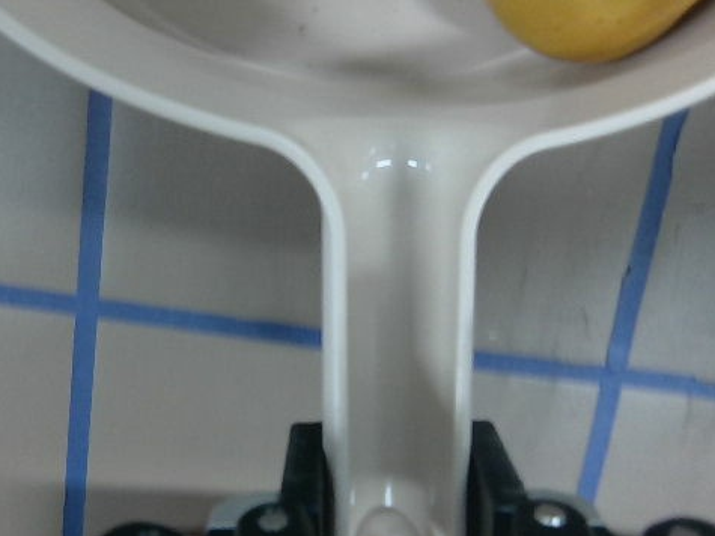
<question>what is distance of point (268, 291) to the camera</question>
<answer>31.0 centimeters</answer>
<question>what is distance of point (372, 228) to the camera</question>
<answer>14.9 centimeters</answer>
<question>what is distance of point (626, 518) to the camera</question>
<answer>33.6 centimeters</answer>
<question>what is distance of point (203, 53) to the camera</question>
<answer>17.7 centimeters</answer>
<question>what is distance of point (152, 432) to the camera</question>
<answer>32.1 centimeters</answer>
